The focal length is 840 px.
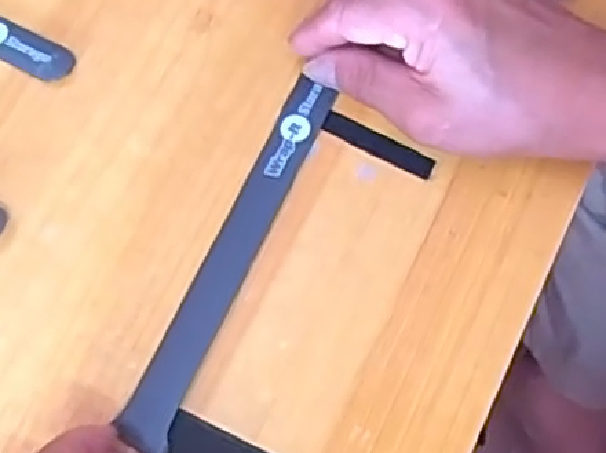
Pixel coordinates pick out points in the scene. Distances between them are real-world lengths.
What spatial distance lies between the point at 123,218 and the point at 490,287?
156 mm

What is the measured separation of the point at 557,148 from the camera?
0.324 meters

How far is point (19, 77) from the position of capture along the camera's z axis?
0.378m

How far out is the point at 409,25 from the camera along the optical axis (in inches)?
11.96

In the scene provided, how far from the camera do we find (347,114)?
0.369 m

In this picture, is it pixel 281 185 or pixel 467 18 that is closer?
pixel 467 18

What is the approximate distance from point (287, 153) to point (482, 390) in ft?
0.412

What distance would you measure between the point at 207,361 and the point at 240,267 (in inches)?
1.57

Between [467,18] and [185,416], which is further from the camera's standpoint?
[185,416]

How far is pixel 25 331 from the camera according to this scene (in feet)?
1.142

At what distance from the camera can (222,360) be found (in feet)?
1.120

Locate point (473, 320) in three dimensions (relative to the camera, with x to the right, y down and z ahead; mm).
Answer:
(68, 37, 341)

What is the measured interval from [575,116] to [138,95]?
0.616ft

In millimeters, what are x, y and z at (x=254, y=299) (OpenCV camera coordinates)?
(-20, 29, 347)

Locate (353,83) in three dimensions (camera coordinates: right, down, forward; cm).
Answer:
(2.1, -6.1, 35.4)

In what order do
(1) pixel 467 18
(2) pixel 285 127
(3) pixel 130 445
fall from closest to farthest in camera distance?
(1) pixel 467 18 → (3) pixel 130 445 → (2) pixel 285 127

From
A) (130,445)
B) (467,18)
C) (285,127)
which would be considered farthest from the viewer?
(285,127)

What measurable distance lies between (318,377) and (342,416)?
0.017 metres

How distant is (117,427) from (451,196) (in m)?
0.163

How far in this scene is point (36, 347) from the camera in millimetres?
346

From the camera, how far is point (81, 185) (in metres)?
0.364

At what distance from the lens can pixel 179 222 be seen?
35.7cm

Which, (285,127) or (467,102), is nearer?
(467,102)
